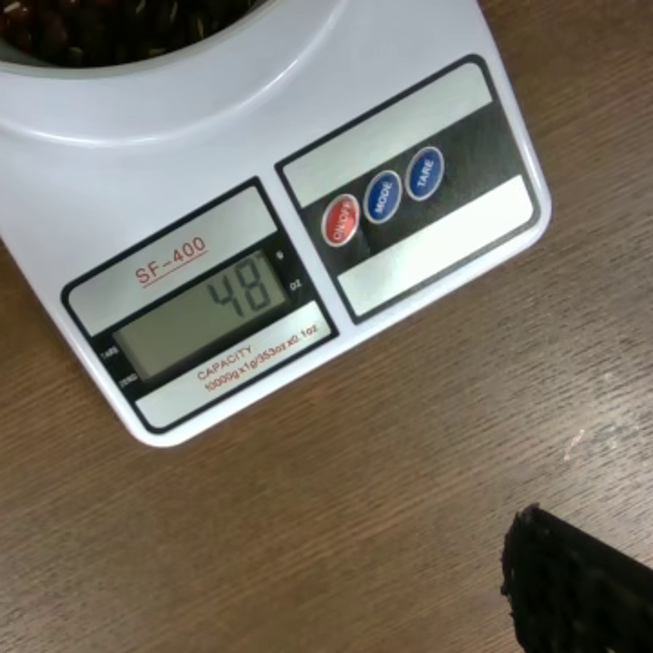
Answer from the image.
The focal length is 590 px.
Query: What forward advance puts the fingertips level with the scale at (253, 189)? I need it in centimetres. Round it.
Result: Approx. 10 cm
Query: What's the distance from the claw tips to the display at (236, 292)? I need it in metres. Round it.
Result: Approx. 0.10 m
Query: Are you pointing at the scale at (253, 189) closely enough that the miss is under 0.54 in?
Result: Nope
